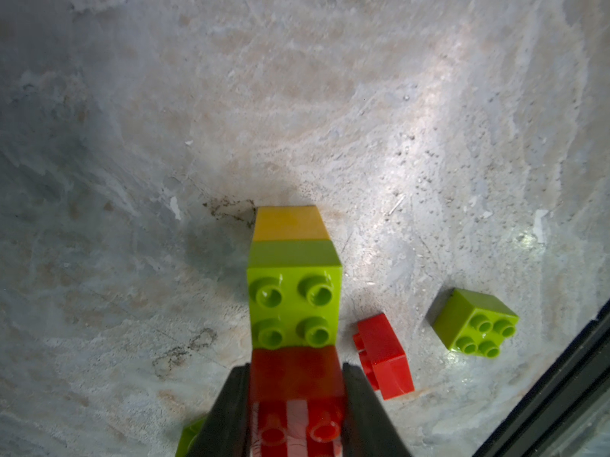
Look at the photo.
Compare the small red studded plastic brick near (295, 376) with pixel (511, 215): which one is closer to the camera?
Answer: the small red studded plastic brick near (295, 376)
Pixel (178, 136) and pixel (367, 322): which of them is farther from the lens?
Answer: pixel (367, 322)
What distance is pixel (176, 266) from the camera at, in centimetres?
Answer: 14.1 cm
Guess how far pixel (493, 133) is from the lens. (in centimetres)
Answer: 13.1 cm
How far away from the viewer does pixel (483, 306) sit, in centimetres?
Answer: 15.6 cm
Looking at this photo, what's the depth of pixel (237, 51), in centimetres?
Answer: 10.6 cm
